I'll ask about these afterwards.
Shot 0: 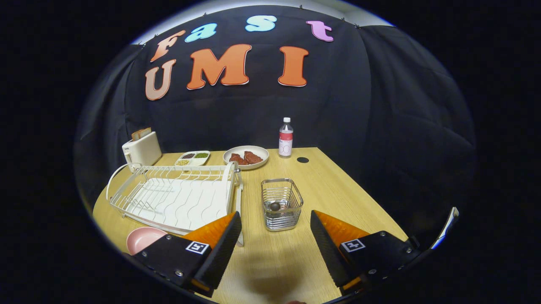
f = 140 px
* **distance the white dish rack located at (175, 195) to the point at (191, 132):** 48.4 cm
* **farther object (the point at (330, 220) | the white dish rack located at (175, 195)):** The white dish rack located at (175, 195)
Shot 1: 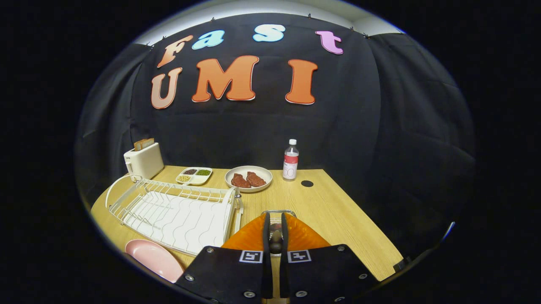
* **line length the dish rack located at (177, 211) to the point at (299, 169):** 63.9 cm
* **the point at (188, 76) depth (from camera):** 51.0 cm
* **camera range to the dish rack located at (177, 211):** 31.5 cm
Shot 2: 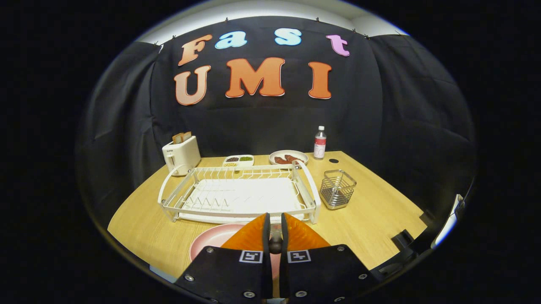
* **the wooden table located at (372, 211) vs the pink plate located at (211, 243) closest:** The pink plate
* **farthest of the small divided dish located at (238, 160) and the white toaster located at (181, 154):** The small divided dish
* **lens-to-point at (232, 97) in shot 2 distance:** 69.8 cm
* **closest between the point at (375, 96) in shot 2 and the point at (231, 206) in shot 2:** The point at (231, 206) in shot 2
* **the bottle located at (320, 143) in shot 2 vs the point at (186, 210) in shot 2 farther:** The bottle located at (320, 143) in shot 2
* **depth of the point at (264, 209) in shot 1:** 39.0 cm
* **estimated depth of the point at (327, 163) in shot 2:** 66.5 cm
